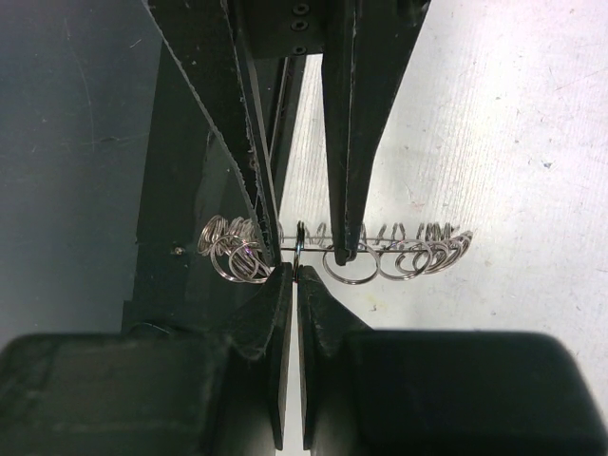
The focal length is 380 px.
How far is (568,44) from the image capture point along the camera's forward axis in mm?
298

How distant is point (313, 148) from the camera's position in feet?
1.17

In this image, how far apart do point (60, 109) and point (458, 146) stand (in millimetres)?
434

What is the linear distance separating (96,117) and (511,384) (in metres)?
0.48

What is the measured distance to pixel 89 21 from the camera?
0.41 metres

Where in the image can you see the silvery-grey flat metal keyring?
[408,250]

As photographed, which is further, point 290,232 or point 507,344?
point 290,232

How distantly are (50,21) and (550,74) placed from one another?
20.49 inches

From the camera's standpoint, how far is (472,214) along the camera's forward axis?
1.056 ft

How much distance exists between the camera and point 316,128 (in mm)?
354

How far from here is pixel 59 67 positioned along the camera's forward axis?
1.399 ft

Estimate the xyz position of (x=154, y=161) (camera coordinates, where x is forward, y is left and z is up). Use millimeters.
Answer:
(399, 158, 70)

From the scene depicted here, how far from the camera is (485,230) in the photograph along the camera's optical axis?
0.32m

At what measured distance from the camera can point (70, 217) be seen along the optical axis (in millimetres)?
432

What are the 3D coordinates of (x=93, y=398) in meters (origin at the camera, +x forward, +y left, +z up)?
(0.030, 0.017, -0.014)

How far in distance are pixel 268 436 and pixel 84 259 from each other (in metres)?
0.43

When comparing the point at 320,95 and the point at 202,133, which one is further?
the point at 202,133

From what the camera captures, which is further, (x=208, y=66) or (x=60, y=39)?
(x=60, y=39)
